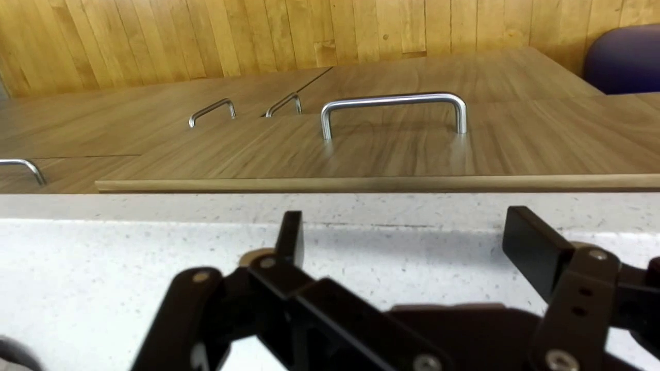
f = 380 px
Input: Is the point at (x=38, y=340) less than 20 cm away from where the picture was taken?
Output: no
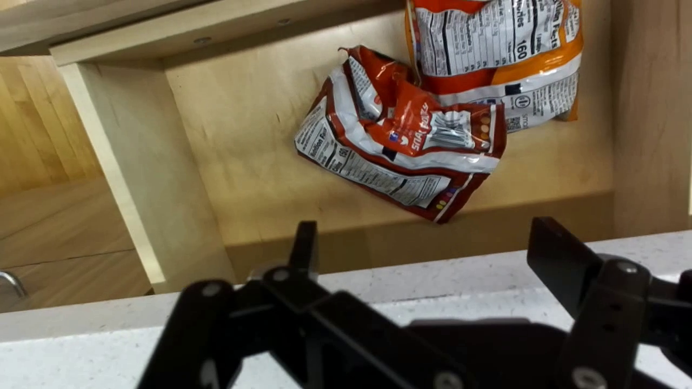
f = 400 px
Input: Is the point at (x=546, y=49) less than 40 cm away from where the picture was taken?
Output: yes
